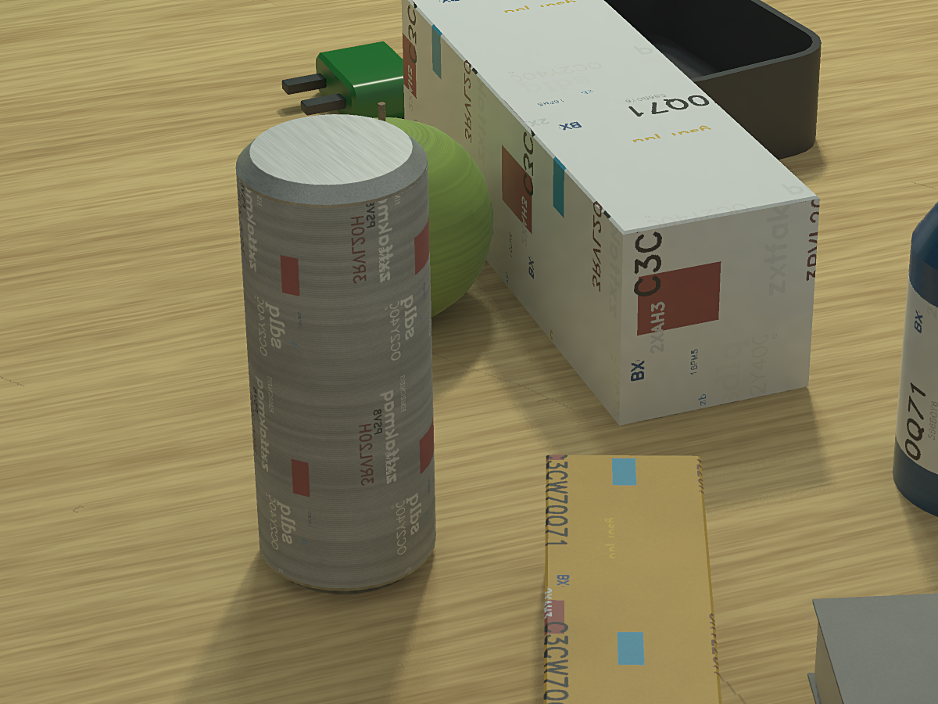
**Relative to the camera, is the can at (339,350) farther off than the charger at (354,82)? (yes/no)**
no

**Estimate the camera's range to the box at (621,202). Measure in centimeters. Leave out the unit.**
83.2

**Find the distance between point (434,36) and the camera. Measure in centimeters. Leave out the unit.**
95.9

